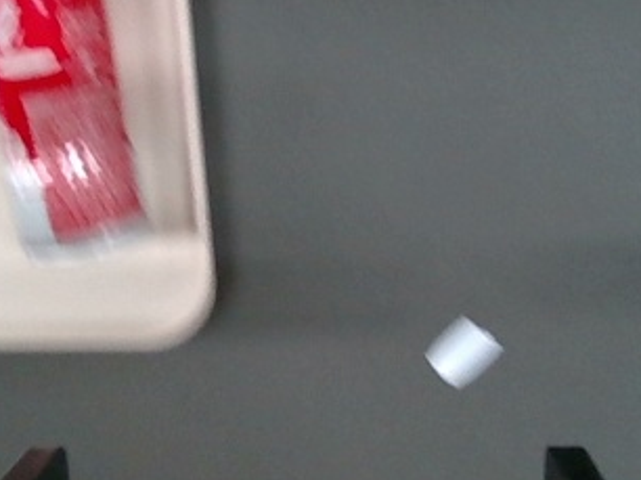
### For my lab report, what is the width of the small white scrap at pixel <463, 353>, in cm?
Just about 3.1cm.

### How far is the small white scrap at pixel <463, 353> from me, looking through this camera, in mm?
About 370mm from the camera.

